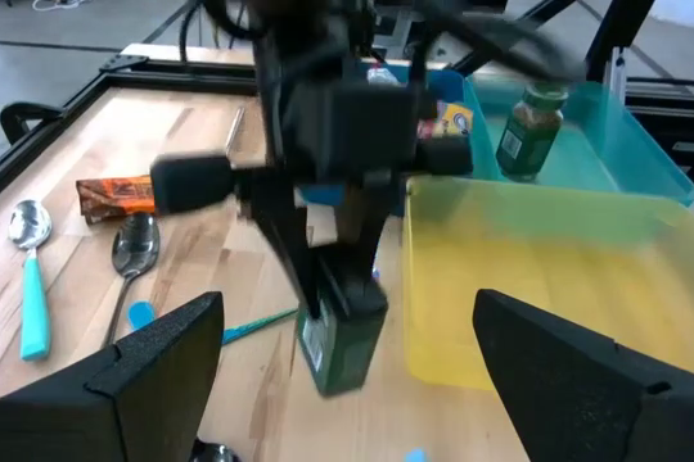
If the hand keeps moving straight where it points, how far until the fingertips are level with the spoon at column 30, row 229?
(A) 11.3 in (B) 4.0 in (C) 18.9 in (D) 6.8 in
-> A
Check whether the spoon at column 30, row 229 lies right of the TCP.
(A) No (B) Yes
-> A
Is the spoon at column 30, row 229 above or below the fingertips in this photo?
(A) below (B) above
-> B
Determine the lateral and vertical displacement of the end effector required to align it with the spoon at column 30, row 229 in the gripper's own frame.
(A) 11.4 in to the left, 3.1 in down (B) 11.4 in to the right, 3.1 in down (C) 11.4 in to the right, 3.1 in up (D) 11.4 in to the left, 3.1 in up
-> A
